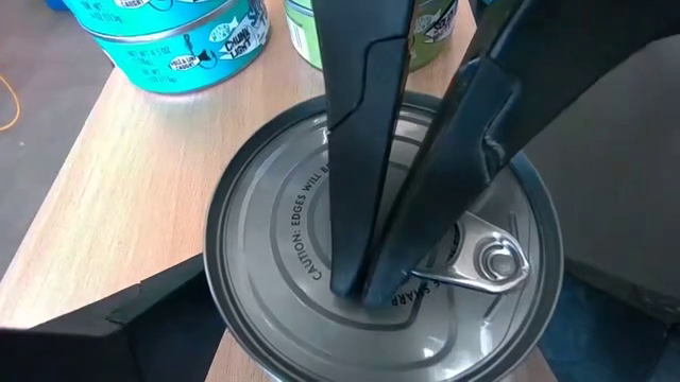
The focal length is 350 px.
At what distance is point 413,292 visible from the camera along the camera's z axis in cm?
8.8

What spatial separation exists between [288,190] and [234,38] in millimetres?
105

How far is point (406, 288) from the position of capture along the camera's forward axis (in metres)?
0.089

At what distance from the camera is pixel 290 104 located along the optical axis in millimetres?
163

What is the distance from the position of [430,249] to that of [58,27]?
292.2 cm

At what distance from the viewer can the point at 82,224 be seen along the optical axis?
0.461 feet

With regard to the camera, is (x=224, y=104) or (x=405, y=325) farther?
(x=224, y=104)

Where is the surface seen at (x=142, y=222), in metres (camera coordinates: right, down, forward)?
(-0.081, 0.011, 0.139)

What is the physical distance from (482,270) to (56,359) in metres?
0.083

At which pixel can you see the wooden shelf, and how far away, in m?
(118,180), 0.150 m

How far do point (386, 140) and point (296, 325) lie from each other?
5.2 centimetres

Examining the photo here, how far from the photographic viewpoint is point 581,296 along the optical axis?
0.248 feet

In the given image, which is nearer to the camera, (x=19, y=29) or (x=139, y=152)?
(x=139, y=152)

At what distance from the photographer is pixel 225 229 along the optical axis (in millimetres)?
95

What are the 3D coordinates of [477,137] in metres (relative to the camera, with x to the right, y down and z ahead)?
(0.025, -0.010, 0.063)

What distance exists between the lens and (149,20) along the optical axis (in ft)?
0.463

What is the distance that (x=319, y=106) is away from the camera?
0.106m

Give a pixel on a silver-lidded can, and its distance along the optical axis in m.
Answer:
(267, 213), 0.097 m

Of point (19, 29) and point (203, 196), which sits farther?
point (19, 29)
